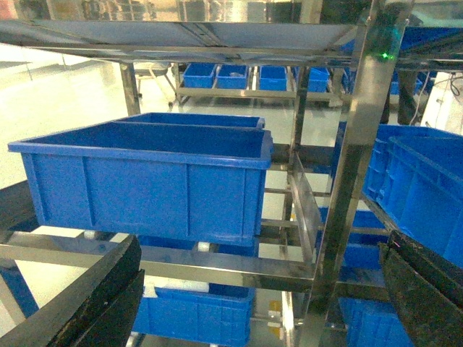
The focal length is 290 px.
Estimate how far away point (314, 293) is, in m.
0.479
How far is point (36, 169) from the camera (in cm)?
53.2
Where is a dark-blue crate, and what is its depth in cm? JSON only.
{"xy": [145, 181], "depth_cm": 51.0}
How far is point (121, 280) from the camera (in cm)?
8.4
